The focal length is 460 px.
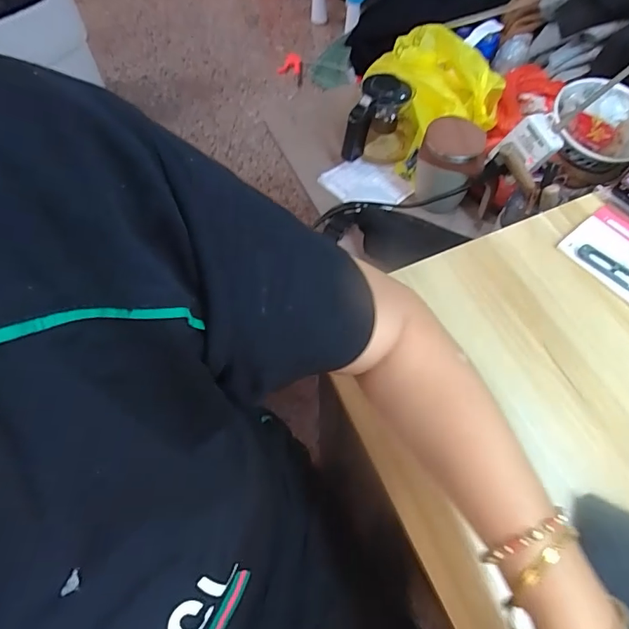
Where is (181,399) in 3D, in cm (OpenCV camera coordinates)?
(-5.0, 3.1, 18.9)

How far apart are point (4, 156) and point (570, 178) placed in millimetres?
720

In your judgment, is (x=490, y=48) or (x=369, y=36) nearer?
(x=490, y=48)

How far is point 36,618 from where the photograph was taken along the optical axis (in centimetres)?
18.3

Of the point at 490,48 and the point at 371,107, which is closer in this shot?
the point at 371,107

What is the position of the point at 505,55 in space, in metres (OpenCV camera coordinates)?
(0.356, -0.485, 0.791)

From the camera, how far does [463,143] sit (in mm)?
666

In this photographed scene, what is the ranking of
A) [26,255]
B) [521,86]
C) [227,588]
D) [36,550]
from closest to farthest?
[26,255] < [36,550] < [227,588] < [521,86]

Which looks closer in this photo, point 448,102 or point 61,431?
point 61,431

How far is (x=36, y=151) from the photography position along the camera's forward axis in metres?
0.141

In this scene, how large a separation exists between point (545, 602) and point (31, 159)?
30.1cm

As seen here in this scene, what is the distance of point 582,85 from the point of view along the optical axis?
0.625 m

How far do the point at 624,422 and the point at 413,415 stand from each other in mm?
241

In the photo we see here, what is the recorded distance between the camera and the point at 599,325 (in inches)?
17.36

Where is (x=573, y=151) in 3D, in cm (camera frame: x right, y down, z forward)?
(36.7, -23.2, 60.2)

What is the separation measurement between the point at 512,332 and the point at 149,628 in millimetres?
369

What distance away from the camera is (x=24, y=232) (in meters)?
0.142

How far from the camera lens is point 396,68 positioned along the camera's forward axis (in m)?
0.739

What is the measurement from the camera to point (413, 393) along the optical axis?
29.6 centimetres

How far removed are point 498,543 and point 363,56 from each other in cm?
122.1

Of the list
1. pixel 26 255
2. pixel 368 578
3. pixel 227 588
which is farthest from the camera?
pixel 368 578

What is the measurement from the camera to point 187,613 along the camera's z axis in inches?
8.51

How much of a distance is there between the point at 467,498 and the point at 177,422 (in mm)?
180
